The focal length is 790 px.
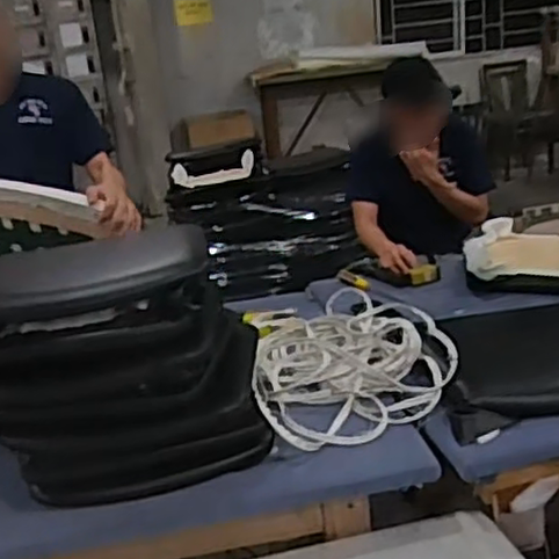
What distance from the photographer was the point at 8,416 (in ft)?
4.299

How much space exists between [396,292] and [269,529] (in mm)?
903

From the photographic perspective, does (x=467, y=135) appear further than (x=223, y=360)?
Yes

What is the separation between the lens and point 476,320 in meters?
1.864

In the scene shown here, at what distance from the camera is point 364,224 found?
2.409 m

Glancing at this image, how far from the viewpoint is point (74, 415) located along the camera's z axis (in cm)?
132.4

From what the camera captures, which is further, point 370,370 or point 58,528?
point 370,370

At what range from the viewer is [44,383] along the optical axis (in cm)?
130.0

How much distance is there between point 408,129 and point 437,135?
0.119m

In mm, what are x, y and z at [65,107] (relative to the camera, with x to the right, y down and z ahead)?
(-545, -438, 2024)

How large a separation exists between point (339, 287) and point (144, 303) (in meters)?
0.901

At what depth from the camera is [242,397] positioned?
136.7 cm

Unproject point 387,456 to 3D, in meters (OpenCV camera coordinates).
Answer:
(0.192, 0.313, 1.377)

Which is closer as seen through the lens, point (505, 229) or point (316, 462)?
point (316, 462)

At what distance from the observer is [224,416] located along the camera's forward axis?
1.367 m

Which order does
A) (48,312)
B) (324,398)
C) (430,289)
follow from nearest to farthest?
(48,312) < (324,398) < (430,289)

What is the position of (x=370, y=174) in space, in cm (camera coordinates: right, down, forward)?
(31.7, -36.4, 276.1)

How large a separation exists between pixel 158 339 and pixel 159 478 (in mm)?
284

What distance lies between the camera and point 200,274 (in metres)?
1.297

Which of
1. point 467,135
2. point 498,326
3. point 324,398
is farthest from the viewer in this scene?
point 467,135

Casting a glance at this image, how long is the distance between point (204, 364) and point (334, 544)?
39.3 centimetres

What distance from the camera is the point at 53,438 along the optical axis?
1.337 metres

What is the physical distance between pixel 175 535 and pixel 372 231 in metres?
1.258
